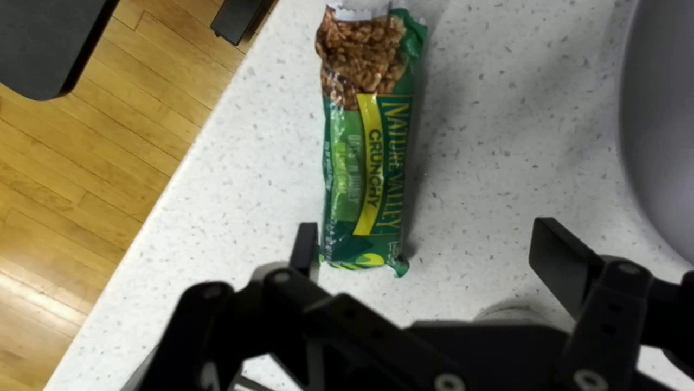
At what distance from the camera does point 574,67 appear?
approximately 7.3 in
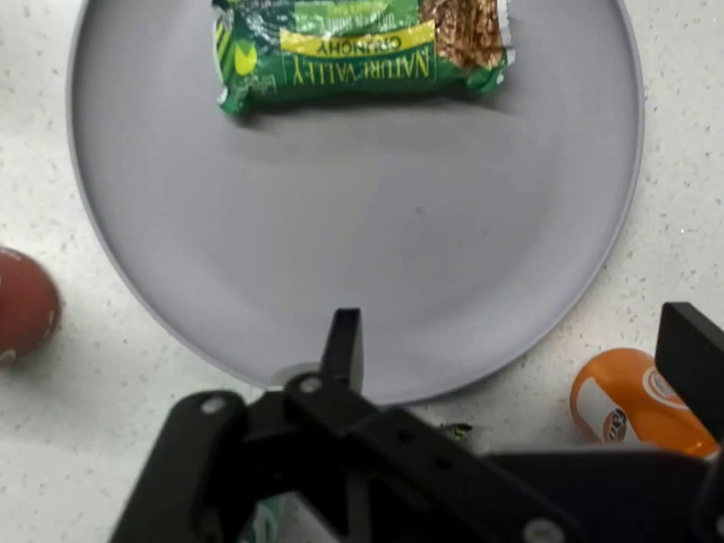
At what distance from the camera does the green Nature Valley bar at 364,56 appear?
approximately 9.3 in
